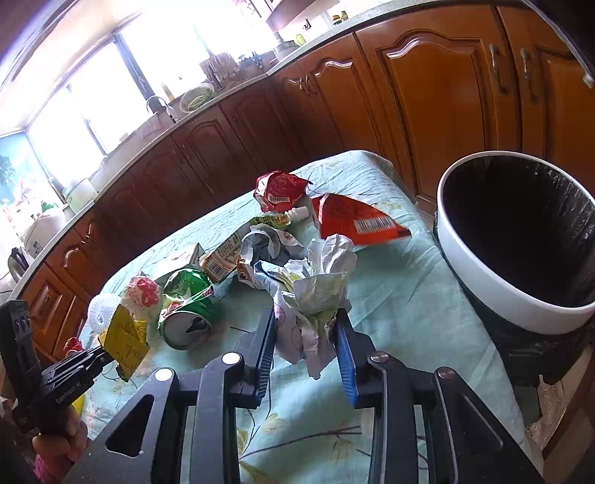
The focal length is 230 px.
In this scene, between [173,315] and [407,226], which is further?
[407,226]

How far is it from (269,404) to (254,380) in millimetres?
84

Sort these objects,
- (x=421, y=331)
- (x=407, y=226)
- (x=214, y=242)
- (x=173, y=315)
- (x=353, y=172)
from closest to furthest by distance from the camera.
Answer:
(x=421, y=331) → (x=173, y=315) → (x=407, y=226) → (x=353, y=172) → (x=214, y=242)

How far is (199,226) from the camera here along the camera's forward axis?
1.367 ft

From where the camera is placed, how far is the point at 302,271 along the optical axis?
128mm

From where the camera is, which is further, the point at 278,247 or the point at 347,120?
the point at 347,120

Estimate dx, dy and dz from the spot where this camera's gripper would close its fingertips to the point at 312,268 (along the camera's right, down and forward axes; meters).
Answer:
(0.005, -0.029, 0.001)

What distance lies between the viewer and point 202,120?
3.646 feet

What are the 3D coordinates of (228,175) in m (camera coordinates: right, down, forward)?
(-0.477, -0.515, 1.356)

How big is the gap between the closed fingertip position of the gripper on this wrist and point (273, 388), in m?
0.061

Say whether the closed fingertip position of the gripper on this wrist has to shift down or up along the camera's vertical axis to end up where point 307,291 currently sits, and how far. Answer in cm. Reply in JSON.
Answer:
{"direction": "up", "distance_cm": 1.9}

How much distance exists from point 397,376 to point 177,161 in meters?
1.507

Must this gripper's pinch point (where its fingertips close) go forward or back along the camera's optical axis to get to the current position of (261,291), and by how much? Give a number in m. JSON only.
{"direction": "forward", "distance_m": 0.091}

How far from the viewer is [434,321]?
128mm

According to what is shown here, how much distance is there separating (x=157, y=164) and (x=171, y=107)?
1.988ft

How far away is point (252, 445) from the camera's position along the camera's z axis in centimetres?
10.6

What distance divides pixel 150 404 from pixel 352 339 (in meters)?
0.086

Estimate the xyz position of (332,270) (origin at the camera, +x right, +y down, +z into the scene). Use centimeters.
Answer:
(1.6, 0.8, 12.4)

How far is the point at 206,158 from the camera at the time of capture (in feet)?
4.081

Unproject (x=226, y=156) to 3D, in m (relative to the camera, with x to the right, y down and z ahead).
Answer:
(-0.476, -0.625, 1.290)

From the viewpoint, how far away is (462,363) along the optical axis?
101 millimetres

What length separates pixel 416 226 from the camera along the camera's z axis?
18.8cm

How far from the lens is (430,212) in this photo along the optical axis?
2.418ft

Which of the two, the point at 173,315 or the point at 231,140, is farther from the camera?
the point at 231,140

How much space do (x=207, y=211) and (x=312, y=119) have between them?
2.910 feet

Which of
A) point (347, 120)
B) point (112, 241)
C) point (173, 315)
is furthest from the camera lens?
point (112, 241)

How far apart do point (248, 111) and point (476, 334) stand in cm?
149.8
